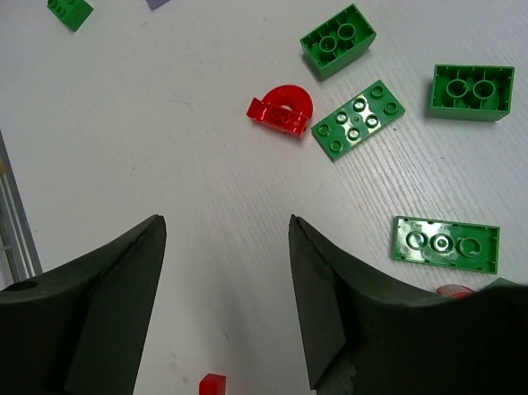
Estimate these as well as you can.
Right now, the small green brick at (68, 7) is 32.9 cm from the gripper tips.
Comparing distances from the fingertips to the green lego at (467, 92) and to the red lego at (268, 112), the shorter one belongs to the red lego.
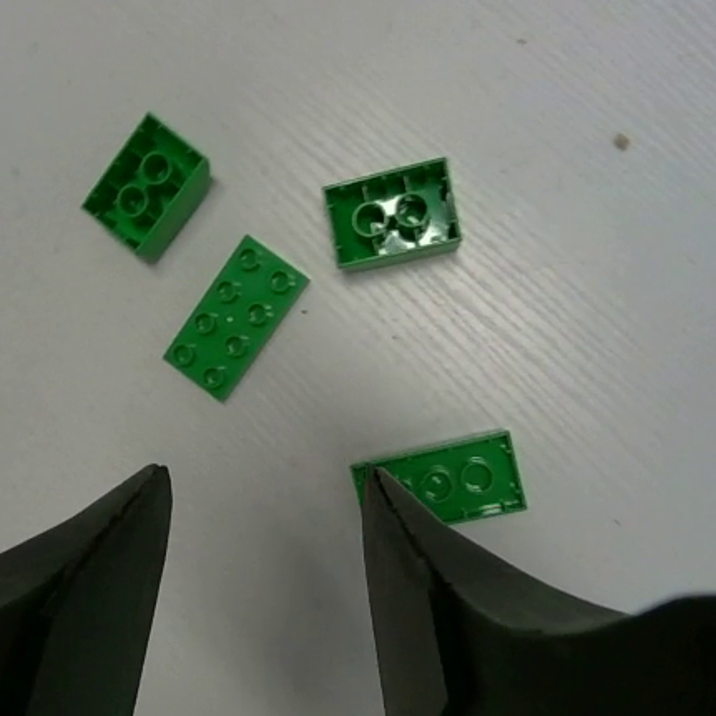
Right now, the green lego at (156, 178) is 17.0 cm from the gripper tips.
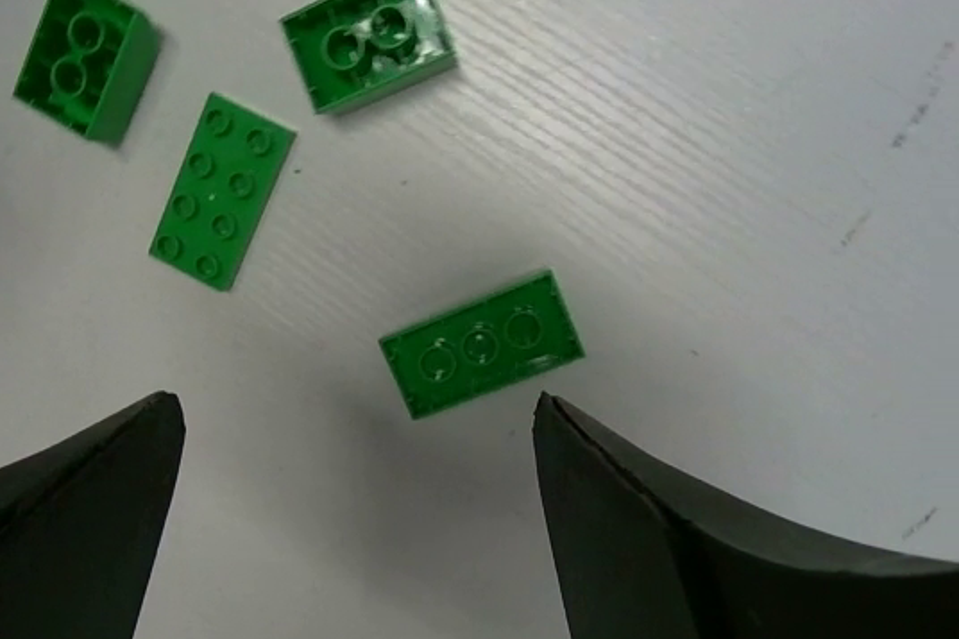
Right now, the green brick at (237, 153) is 13.1 cm from the gripper tips.
